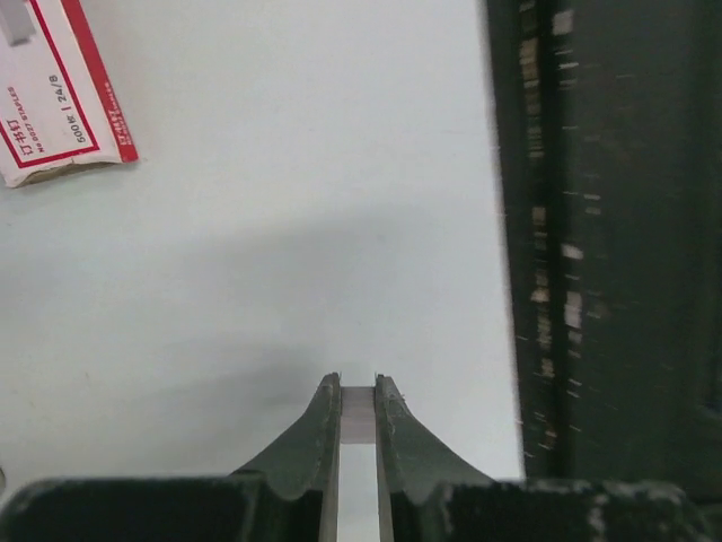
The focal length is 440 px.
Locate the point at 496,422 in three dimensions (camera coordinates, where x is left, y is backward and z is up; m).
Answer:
(-0.060, -0.198, -0.067)

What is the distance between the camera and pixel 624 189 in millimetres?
150

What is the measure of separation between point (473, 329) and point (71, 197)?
153 mm

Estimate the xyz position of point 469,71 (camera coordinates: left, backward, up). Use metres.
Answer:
(-0.032, -0.135, 0.063)

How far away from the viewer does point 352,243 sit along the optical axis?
0.16 meters

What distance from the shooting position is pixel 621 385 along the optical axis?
0.612 ft

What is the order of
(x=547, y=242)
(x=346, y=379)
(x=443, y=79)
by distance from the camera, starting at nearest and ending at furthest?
(x=443, y=79) < (x=547, y=242) < (x=346, y=379)

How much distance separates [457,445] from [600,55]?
164 mm

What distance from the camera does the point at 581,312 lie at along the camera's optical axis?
172mm

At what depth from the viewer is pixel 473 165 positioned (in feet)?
0.48

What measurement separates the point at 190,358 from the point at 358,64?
12.7cm

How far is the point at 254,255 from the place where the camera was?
159 mm

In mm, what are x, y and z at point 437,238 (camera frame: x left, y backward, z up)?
(-26, -158, 13)

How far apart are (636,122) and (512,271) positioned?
0.206 ft

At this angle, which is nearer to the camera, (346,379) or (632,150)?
(632,150)

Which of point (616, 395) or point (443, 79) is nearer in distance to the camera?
point (443, 79)

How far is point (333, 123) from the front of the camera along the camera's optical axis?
0.460 ft

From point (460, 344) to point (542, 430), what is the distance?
0.210ft

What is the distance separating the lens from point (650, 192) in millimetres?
150

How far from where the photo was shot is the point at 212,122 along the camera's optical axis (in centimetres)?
13.9

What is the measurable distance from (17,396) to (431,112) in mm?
201

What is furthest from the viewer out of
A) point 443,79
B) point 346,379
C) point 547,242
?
point 346,379

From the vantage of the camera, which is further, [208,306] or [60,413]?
[60,413]
